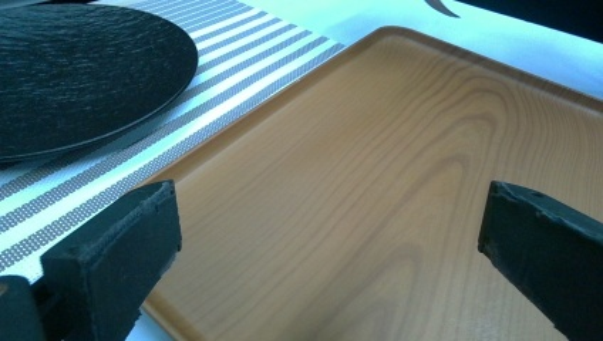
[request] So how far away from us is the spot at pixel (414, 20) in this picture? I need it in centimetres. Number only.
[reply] 41.6
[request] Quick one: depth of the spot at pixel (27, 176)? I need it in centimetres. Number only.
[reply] 18.6
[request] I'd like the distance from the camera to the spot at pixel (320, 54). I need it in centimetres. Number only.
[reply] 32.6
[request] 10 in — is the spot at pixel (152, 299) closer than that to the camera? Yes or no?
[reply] Yes
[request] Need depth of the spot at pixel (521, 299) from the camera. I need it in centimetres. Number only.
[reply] 16.2
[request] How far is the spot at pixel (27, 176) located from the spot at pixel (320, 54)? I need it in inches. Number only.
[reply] 10.5
